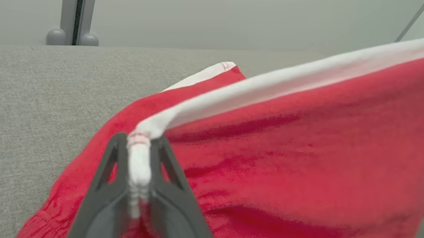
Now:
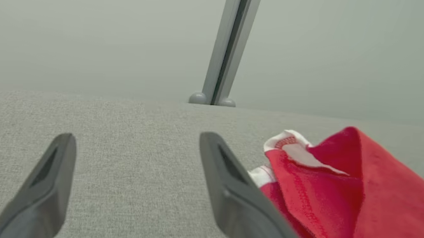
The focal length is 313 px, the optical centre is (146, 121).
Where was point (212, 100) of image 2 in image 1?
[74, 38]
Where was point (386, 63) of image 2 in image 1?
out of view
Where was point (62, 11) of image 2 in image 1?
out of view
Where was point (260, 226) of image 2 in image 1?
on the gripper
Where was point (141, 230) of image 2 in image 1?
out of view
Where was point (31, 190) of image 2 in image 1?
on the gripper
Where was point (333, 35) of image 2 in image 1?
out of view
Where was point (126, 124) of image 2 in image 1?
out of view
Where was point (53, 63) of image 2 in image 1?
out of view
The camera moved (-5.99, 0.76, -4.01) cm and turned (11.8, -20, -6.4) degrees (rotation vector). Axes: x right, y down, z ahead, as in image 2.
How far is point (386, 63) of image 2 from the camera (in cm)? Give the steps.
Same point in image 1: out of view, so can't triangulate
Estimated depth ≈ 69.9 cm
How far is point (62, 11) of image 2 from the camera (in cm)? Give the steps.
Same point in image 1: out of view, so can't triangulate
Estimated depth ≈ 62.8 cm
